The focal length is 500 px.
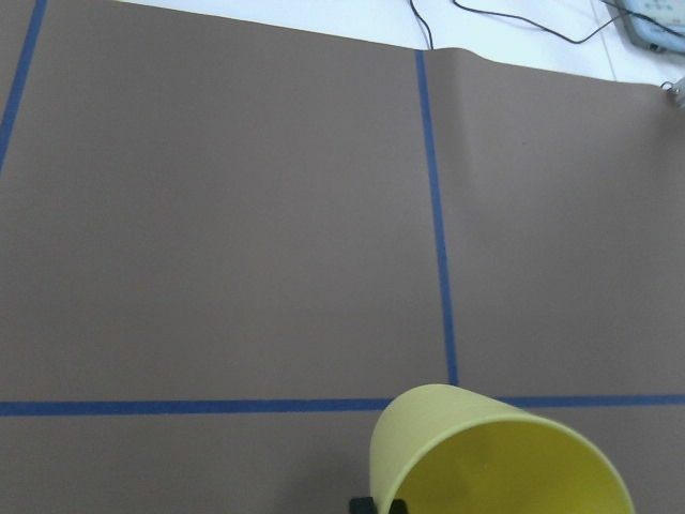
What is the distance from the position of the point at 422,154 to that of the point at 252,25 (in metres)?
0.236

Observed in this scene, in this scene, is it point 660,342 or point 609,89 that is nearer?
point 660,342

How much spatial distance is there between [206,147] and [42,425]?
27.3 cm

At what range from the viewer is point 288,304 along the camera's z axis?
0.446m

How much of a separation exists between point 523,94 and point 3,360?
2.026 ft

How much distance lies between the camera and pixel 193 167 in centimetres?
46.9

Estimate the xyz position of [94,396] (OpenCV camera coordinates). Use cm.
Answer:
(-18.9, 10.4, 37.8)

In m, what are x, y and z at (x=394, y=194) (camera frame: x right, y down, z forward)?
(0.054, -0.069, 0.522)

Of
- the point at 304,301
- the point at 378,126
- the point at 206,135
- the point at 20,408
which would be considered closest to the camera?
the point at 20,408

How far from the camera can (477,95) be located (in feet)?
1.992

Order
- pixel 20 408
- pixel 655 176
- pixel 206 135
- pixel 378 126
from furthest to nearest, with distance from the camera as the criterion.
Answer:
pixel 655 176 > pixel 378 126 > pixel 206 135 > pixel 20 408

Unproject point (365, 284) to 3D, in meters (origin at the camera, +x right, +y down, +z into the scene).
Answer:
(0.021, 0.023, 0.475)

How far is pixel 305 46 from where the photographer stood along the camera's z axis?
56.0 cm

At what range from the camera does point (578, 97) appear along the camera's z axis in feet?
2.155

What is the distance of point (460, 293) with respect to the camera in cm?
50.0

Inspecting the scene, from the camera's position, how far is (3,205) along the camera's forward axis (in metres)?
0.409

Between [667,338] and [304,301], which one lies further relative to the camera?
[667,338]

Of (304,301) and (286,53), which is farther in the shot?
(286,53)

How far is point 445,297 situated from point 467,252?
0.196ft

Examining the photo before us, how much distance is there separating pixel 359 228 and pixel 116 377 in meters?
0.253

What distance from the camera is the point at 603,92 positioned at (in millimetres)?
673

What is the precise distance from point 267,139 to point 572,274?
1.181 feet

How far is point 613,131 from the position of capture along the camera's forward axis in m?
0.652
